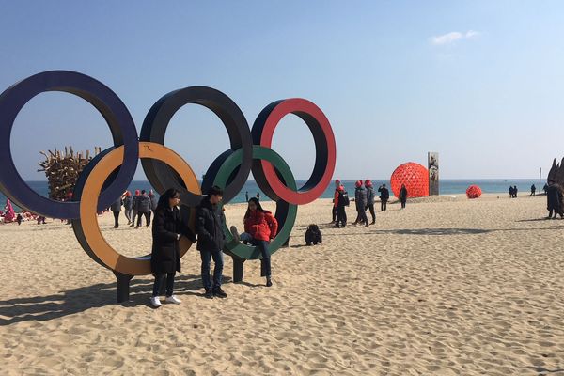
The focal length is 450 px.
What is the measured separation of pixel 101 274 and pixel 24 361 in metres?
4.83

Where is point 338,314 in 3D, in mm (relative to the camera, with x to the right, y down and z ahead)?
(844, 1875, 6637)

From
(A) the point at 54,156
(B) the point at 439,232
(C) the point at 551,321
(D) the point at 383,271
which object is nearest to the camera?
(C) the point at 551,321

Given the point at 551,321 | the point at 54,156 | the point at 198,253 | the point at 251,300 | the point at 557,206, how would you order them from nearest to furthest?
1. the point at 551,321
2. the point at 251,300
3. the point at 198,253
4. the point at 557,206
5. the point at 54,156

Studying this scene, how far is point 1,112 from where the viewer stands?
5.87 metres

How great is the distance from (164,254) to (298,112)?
4.57 metres

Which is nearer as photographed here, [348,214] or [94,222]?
[94,222]

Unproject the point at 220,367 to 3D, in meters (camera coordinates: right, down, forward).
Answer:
(-0.66, 1.93, 4.83)

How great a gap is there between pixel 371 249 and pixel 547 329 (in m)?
6.41

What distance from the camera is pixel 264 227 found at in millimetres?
8711

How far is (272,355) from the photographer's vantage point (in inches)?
202

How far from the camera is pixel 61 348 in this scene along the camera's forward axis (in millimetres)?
5387

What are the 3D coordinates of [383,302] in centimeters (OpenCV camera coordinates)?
(164, 185, 725)

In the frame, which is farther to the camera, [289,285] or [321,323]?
[289,285]

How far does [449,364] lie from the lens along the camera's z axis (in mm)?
4883

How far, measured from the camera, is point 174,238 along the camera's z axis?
22.8ft

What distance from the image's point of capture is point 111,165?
23.5 ft

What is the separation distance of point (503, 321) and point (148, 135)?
6.18 meters

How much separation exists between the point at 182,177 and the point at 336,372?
15.0 feet

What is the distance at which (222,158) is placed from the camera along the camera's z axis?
862 cm

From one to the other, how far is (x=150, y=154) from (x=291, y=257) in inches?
198

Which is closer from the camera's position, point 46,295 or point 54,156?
point 46,295

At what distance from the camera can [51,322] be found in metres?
6.27
